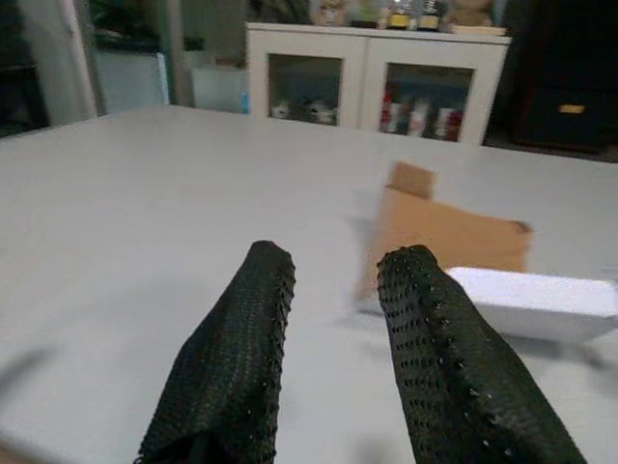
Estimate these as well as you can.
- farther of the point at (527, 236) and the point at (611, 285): The point at (527, 236).
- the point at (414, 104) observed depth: 112.4 cm.
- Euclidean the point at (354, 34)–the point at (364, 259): 89.9 cm.
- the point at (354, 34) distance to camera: 104.7 cm.
